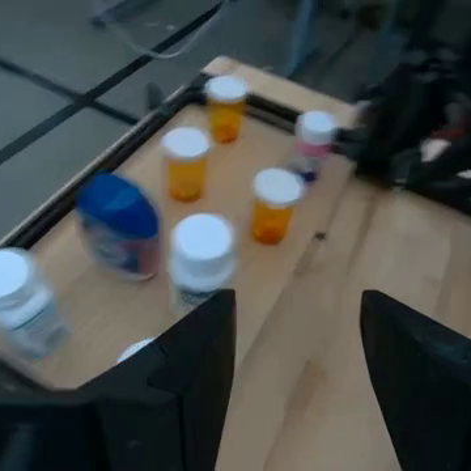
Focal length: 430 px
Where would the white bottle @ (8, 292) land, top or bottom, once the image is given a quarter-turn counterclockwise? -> Bottom
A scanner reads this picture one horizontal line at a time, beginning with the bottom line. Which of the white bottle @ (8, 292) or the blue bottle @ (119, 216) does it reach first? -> The white bottle
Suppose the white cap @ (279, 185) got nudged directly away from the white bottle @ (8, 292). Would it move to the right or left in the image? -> Right
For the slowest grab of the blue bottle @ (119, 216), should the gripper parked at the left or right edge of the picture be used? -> Right
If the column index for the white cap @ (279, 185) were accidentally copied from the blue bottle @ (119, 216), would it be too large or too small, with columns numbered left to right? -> Too small
